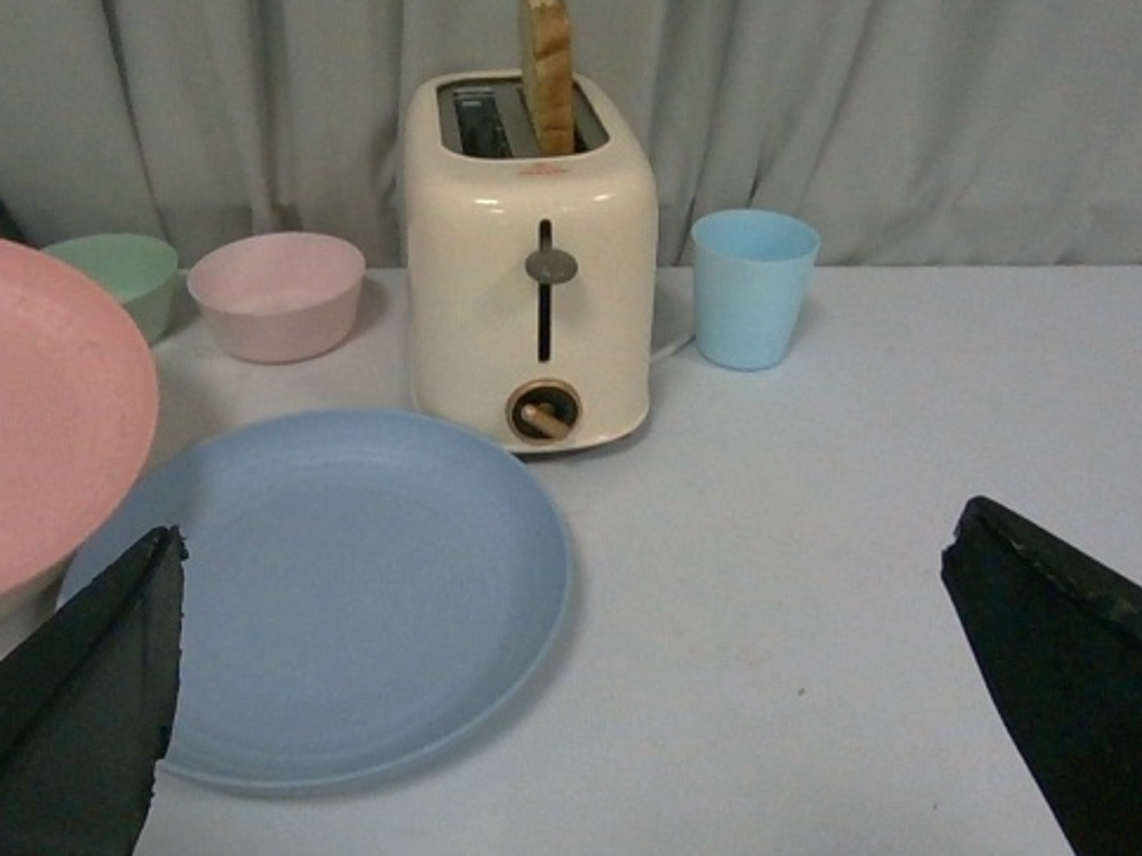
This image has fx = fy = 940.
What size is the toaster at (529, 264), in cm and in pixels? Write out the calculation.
Physical size ≈ 18.2 cm
Opposite edges: (529, 121), (529, 451)
Apparent size = 451 - 121 = 330 px
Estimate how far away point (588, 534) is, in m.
0.47
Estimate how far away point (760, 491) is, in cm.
49.7
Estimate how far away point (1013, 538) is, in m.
0.09
